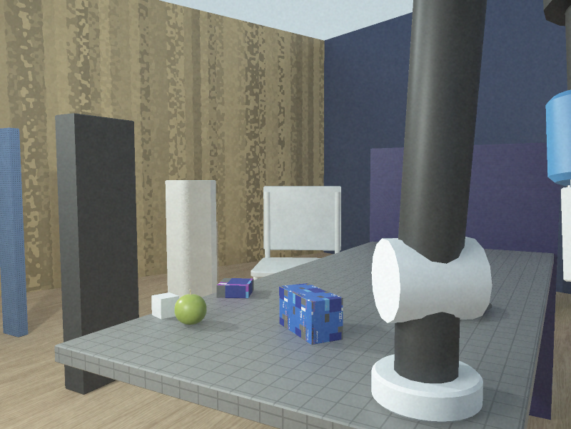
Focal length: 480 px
Relative to the camera, the block at column 163, row 304 sits at a depth of 0.946 metres.
Seen from the camera, the box at column 235, row 288 lies at a depth of 1.106 metres.
The point at column 463, row 390 is at a depth of 0.544 metres.
In this photo, of the point at column 447, row 61 and the point at column 461, row 324, the one closer to the camera is the point at column 447, row 61.
Between the point at column 463, row 414 and the point at column 368, row 289, the lens is nearest to the point at column 463, row 414.
The point at column 385, row 282 lies at roughly 0.580 metres from the camera.
